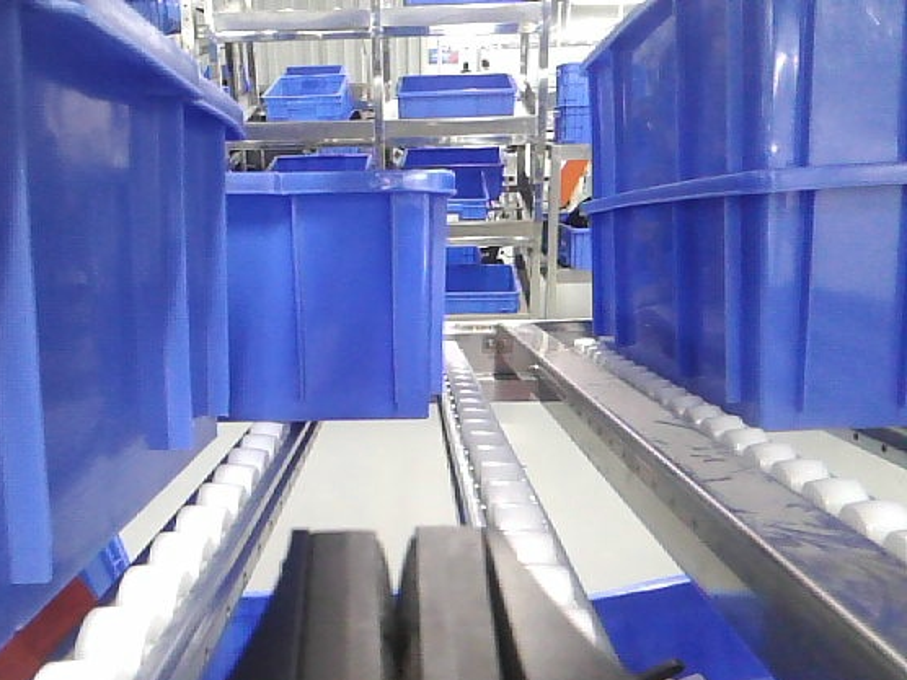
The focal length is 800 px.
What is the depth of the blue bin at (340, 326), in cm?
55.2
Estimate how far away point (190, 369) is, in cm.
38.1
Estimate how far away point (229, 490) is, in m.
0.410
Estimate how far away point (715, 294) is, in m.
0.598
